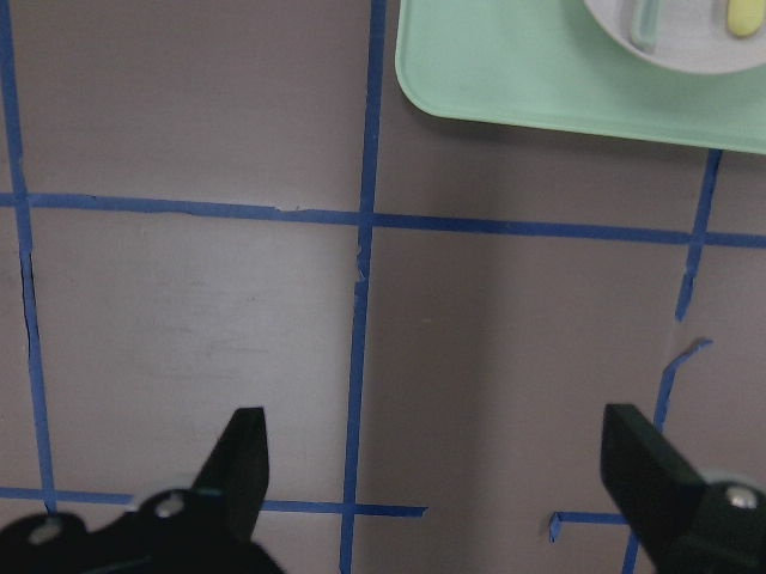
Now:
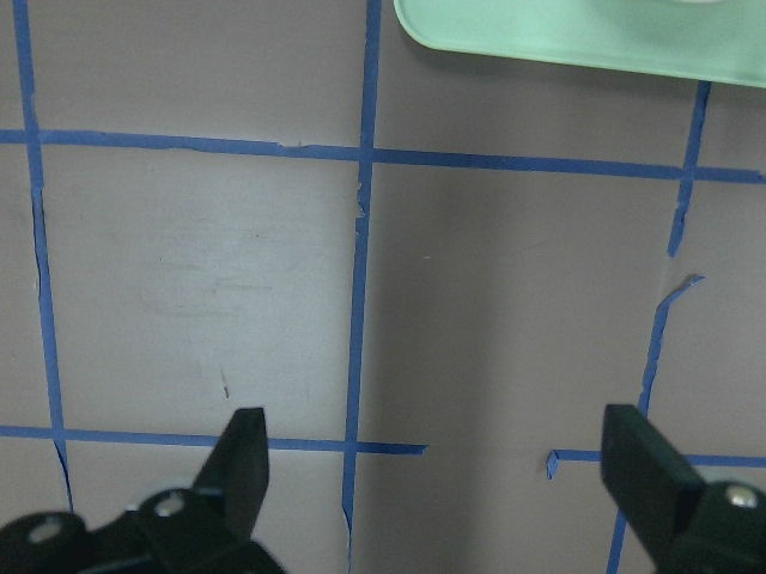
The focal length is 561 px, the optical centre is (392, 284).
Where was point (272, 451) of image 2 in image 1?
[268, 513]
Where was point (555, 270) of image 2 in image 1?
[559, 335]
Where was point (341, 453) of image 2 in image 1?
[339, 516]
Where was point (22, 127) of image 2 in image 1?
[10, 190]
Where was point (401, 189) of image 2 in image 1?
[401, 253]
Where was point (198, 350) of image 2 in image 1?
[192, 413]
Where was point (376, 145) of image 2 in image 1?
[376, 210]
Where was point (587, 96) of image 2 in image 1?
[593, 160]
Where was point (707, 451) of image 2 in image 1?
hidden
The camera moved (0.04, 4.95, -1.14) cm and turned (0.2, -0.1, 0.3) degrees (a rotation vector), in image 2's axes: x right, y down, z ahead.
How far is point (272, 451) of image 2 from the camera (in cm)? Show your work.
In image 1: (268, 513)
Lens distortion: small
Corrected for the turn = (268, 513) rotated by (-0.2, 0.1, -0.3) degrees = (270, 516)
Disparity in y = 516 - 451 = 65 px
Pixels from centre = 516 - 284 = 232 px
Depth = (focal length * move down - pixels from centre * move ahead) / disparity = (561 * 4.95 - 232 * (-1.14)) / 65 = (2776.95 - (-264.48)) / 65 = 3041.43 / 65 = 46.8 cm
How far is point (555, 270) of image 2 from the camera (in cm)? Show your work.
In image 1: (559, 335)
Lens distortion: small
Corrected for the turn = (559, 335) rotated by (-0.2, 0.1, -0.3) degrees = (560, 336)
Disparity in y = 336 - 270 = 66 px
Pixels from centre = 336 - 284 = 52 px
Depth = (focal length * move down - pixels from centre * move ahead) / disparity = (561 * 4.95 - 52 * (-1.14)) / 66 = (2776.95 - (-59.28)) / 66 = 2836.23 / 66 = 43.0 cm
